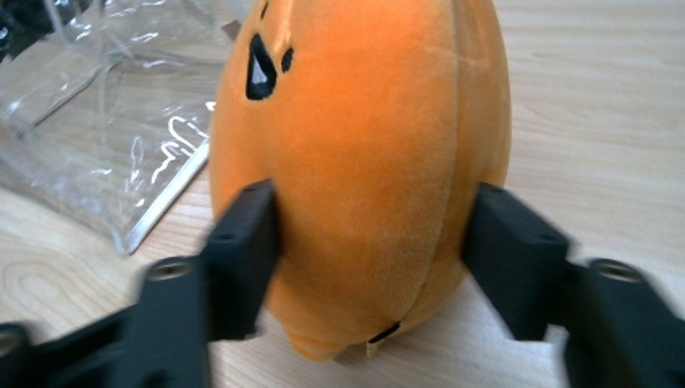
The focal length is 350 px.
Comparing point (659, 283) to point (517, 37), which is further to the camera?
point (517, 37)

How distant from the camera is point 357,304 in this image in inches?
3.63

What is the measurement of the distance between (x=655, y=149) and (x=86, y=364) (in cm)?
25.5

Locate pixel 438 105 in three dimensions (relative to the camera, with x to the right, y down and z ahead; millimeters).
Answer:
(21, -19, 75)

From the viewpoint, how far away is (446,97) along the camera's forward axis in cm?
7.5

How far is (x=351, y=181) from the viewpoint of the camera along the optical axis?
0.08 metres

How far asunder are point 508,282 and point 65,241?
0.916 ft

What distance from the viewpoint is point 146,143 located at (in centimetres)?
29.3

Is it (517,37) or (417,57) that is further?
(517,37)

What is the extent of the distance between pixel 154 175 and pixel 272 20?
21.7cm

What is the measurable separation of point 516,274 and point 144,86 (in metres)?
0.39

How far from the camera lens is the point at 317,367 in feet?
0.51

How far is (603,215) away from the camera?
6.74 inches

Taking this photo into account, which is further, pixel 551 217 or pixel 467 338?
pixel 551 217

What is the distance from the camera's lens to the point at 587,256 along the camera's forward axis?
16.1 cm

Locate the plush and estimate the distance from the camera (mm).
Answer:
(364, 152), 77 mm

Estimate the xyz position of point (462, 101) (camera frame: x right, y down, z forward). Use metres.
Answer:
(0.027, -0.020, 0.077)

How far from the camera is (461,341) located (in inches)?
5.87
